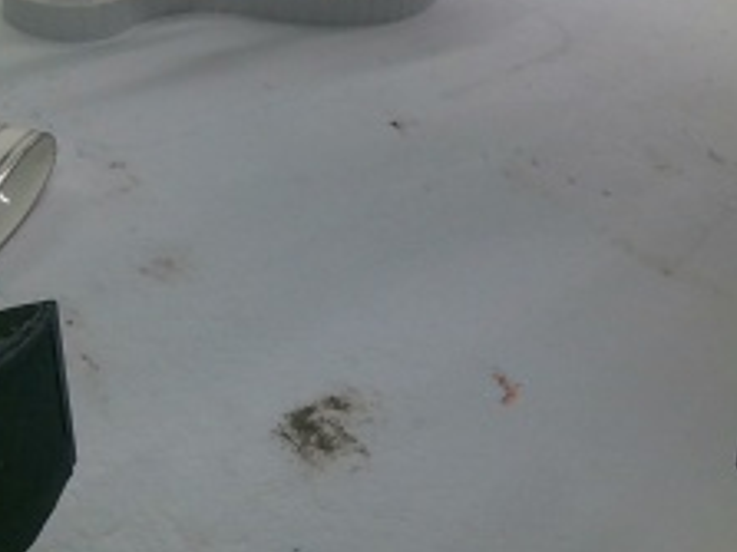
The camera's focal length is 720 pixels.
1. Depth to the spot at (54, 256), please. (in centimetres) Round it.
Roughly 21 cm
2. Depth to the spot at (609, 431), please. (in centimetres) Round it.
Roughly 20 cm
3. Depth to the spot at (100, 471), please. (in centimetres) Round it.
Roughly 16 cm
4. Depth to the spot at (391, 457), please. (in centimetres) Round it.
Roughly 18 cm
5. Depth to the spot at (275, 199), please. (in centimetres) Round it.
Roughly 25 cm
6. Depth to the spot at (127, 437), please. (in centimetres) Round it.
Roughly 17 cm
